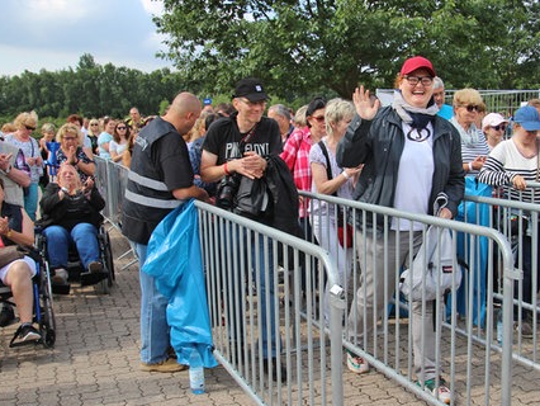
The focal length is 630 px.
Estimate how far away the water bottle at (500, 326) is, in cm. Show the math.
Endpoints: (499, 308), (499, 344)
Physical size ≈ 26.8 cm
Apparent size = 344 - 308 = 36 px
Depth = focal length × physical size / apparent size = 630 × 26.8 / 36 = 469.0 cm
